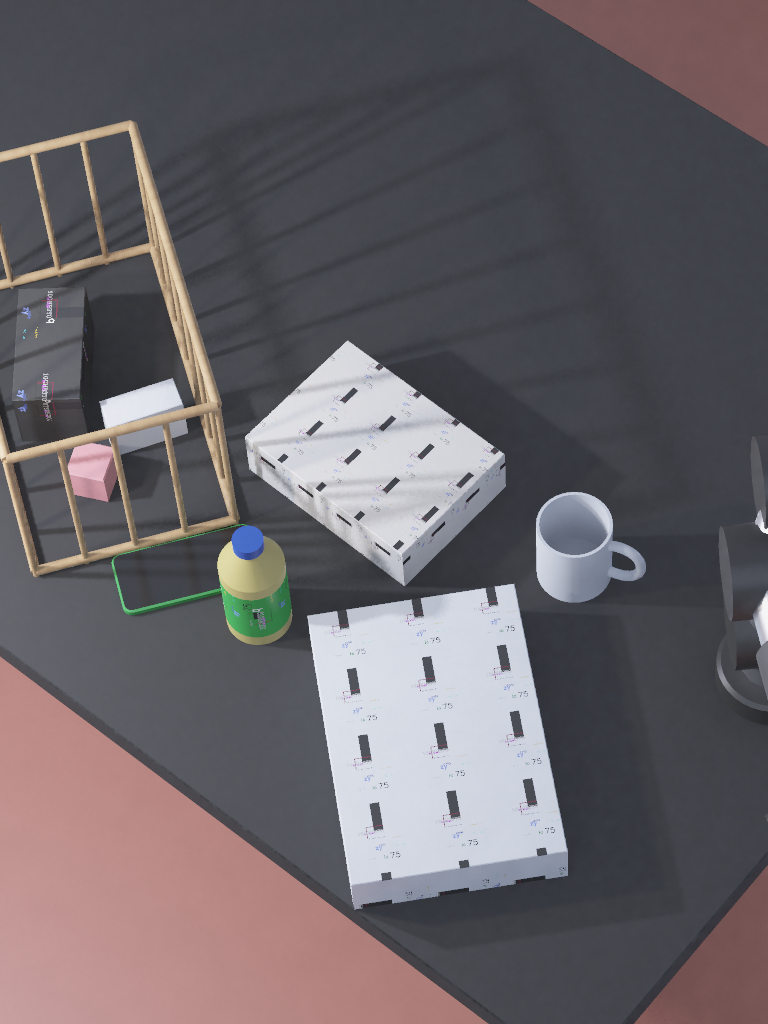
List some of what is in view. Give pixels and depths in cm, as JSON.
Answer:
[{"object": "mug", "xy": [579, 548], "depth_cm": 331.9}, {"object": "phone", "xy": [171, 571], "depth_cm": 332.2}]

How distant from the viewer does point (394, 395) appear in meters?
3.354

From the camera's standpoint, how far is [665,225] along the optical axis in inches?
138.66

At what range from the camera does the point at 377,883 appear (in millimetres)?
3092

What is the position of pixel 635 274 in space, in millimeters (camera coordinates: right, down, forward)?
(260, -245, 3491)

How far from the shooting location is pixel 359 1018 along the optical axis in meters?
3.770

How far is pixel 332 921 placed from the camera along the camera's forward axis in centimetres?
383.3

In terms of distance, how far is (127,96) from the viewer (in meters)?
3.643

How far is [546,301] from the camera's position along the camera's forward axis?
11.413ft

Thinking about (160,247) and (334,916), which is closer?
(160,247)

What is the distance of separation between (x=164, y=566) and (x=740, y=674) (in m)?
0.575

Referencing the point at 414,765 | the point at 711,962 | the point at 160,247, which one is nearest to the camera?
the point at 414,765

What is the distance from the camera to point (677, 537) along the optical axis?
332.5 cm

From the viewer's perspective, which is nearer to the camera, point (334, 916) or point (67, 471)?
point (67, 471)

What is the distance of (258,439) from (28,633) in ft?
0.968

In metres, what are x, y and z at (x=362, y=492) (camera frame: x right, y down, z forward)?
(-0.021, -0.019, 3.296)

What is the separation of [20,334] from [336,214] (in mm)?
375

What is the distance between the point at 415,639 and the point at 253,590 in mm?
162
